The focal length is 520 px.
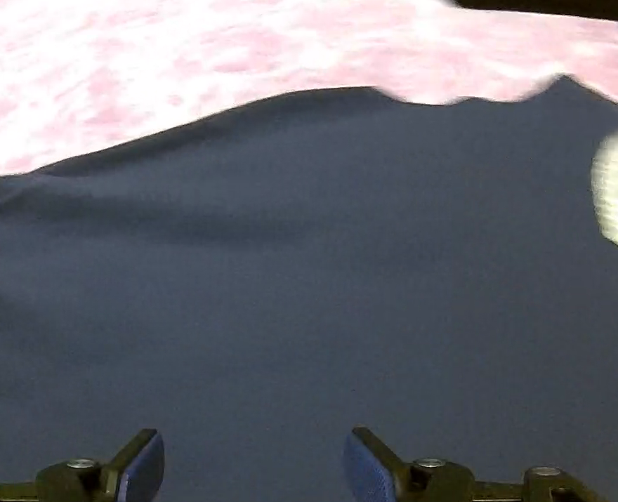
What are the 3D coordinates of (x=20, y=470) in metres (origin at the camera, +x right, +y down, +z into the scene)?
(-0.135, 0.102, 0.204)

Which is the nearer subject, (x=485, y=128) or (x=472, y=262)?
(x=472, y=262)

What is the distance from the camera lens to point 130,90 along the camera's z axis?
1.343 feet

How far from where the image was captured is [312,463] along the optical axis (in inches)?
8.26

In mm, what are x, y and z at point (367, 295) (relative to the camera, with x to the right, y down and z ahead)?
(30, 22, 266)

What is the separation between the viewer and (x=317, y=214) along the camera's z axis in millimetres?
301

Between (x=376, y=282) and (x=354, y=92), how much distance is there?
16.9 centimetres

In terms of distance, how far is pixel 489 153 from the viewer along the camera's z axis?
1.106 feet

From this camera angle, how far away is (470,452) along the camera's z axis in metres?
0.210

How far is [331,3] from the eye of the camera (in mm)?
490

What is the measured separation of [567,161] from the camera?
333mm

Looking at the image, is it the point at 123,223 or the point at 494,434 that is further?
the point at 123,223

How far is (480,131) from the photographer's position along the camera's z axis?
352 mm

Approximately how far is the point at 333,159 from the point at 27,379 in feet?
0.732

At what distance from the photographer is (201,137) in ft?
1.132

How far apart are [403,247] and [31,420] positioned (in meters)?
0.215

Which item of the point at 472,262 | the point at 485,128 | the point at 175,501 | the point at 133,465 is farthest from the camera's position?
the point at 485,128

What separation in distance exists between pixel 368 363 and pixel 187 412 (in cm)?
8.7

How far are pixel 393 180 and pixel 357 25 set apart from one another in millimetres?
223

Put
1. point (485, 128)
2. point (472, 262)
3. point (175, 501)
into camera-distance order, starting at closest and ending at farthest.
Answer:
point (175, 501) → point (472, 262) → point (485, 128)

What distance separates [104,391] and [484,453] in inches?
7.08

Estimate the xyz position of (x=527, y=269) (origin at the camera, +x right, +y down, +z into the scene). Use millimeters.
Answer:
(123, 8, 275)
